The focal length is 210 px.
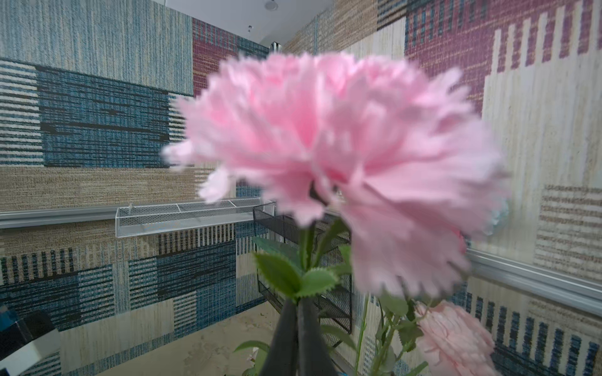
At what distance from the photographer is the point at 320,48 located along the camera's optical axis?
0.64 meters

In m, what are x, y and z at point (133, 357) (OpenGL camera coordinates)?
(-0.507, -0.490, -0.649)

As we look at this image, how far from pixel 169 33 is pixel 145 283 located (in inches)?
27.77

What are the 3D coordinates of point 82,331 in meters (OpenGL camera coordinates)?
(-0.587, -0.370, -0.577)

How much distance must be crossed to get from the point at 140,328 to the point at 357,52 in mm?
975

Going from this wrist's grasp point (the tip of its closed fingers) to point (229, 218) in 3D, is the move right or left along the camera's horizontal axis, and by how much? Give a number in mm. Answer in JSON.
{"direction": "left", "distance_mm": 224}

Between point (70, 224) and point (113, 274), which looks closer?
point (70, 224)

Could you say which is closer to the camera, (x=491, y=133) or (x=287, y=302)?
(x=287, y=302)

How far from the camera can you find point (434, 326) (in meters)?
0.21

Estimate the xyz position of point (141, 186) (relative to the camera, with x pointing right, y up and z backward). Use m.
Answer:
(-0.459, -0.001, -0.622)

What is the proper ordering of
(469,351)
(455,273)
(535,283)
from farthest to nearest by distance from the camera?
1. (535,283)
2. (469,351)
3. (455,273)

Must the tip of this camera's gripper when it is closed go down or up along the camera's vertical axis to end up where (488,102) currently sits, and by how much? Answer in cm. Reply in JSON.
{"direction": "up", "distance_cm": 17.6}

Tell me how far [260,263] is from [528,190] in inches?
16.61

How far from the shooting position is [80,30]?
0.52 meters

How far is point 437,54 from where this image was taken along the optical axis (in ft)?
1.28

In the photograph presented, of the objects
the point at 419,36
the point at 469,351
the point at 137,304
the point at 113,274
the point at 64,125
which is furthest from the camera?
the point at 137,304

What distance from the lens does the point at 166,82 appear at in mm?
630

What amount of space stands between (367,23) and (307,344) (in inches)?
24.30

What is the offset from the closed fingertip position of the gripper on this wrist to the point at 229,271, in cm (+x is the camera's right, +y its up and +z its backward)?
(-26.1, -25.2, -71.0)

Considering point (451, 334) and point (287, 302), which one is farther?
point (451, 334)

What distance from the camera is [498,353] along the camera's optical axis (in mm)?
358

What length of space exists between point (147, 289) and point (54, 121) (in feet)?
1.59

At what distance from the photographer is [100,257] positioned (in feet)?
1.92

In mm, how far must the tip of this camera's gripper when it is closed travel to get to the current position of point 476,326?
222

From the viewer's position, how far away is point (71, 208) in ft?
1.74

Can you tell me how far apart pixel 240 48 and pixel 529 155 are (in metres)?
0.81

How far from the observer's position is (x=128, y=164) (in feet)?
1.97
